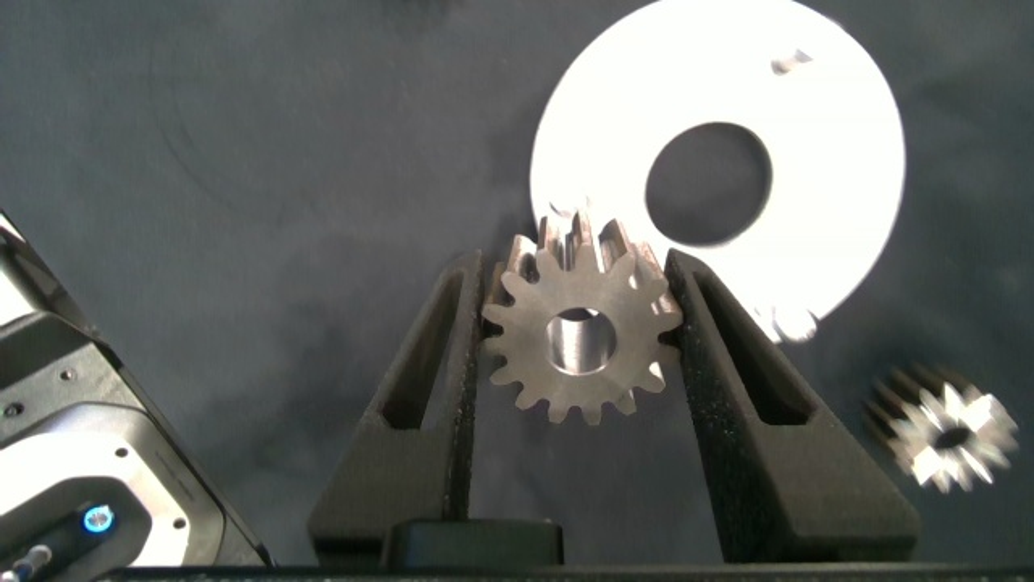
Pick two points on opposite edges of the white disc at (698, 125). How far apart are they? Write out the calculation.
Actual span ≈ 13.6 cm
Edges: (575, 62), (891, 225)
Span in pixels = √((891 − 575)² + (225 − 62)²) = 356 px
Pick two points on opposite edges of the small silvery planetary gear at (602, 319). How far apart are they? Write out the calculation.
Actual span ≈ 3.9 cm
Edges: (483, 309), (678, 326)
Span in pixels = √((678 − 483)² + (326 − 309)²) = 196 px
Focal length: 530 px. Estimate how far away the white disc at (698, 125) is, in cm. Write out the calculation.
Depth = focal length × actual span / span in pixels = 530 × 13.6 / 356 = 20.2 cm
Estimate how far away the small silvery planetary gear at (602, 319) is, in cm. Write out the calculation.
Depth = focal length × actual span / span in pixels = 530 × 3.9 / 196 = 10.5 cm
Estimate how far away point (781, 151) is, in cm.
19.8
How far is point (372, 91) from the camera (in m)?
0.218
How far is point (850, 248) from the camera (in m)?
0.203
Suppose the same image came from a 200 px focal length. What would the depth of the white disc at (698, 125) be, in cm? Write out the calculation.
Depth = focal length × actual span / span in pixels = 200 × 13.6 / 356 = 7.6 cm
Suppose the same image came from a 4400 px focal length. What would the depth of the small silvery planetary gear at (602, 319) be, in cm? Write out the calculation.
Depth = focal length × actual span / span in pixels = 4400 × 3.9 / 196 = 87.6 cm
